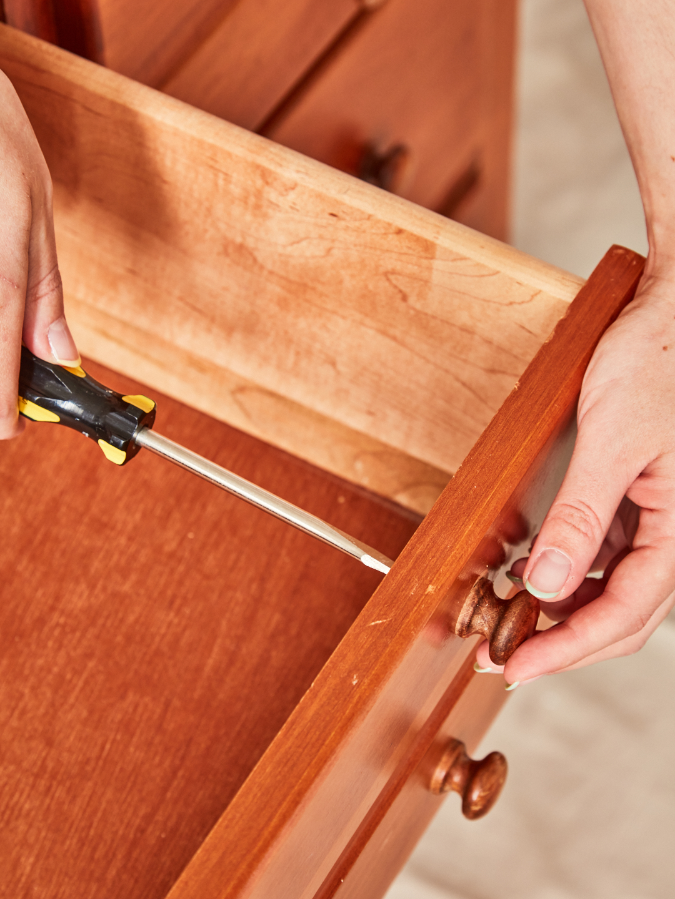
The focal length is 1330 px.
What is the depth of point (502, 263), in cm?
46.6
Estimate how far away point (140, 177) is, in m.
0.511
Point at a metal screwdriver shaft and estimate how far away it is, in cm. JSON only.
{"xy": [262, 498], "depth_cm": 44.6}
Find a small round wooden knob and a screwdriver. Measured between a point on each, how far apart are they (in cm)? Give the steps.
Small round wooden knob: pixel (498, 618), depth ≈ 41.7 cm
Screwdriver: pixel (137, 432), depth ≈ 45.4 cm
Gap across the image ≈ 13.3 cm
Depth gap = 45.4 - 41.7 = 3.7 cm
Total distance = √(gap across the image² + depth gap²) = √(13.3² + 3.7²) = 13.8 cm
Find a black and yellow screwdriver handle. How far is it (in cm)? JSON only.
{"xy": [82, 406], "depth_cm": 45.7}
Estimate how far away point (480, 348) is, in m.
0.497
